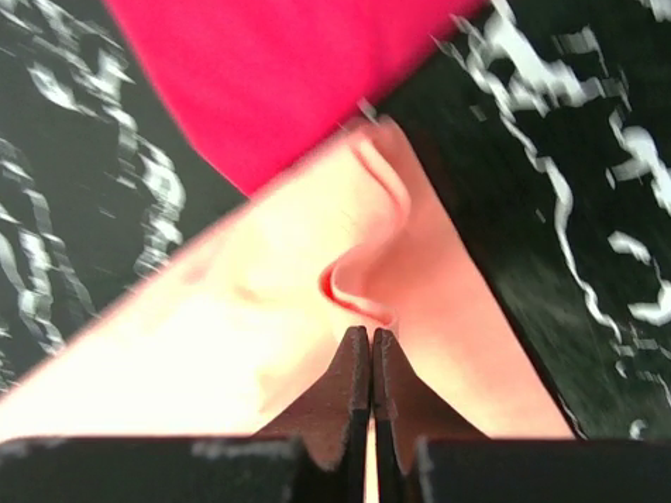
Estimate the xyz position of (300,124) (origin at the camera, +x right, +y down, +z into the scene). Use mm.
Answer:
(-12, -45, 198)

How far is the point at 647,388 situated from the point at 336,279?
110 mm

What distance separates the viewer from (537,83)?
166 mm

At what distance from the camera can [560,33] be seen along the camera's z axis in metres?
0.159

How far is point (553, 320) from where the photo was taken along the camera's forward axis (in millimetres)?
179

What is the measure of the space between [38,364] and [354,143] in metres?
0.249

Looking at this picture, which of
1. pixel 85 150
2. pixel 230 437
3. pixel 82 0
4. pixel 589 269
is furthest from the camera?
pixel 85 150

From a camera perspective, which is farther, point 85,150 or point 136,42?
point 85,150

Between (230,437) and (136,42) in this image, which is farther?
(136,42)

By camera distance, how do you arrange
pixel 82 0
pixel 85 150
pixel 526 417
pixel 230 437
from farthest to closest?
pixel 85 150 → pixel 82 0 → pixel 526 417 → pixel 230 437

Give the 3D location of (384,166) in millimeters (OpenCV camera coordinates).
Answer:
(17, -29, 187)

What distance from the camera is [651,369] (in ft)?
0.547

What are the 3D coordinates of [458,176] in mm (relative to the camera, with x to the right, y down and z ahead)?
(42, -25, 184)

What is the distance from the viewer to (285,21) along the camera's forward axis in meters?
0.186

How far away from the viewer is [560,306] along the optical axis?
0.177 meters

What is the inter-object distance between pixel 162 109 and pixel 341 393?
0.598ft

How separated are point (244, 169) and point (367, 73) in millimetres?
61

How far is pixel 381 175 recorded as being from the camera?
0.617 ft

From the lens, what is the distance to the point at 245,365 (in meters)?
0.236

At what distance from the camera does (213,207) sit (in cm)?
24.0

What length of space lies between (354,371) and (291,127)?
11.4cm

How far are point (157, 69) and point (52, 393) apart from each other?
7.67 inches

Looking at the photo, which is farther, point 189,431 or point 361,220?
point 189,431
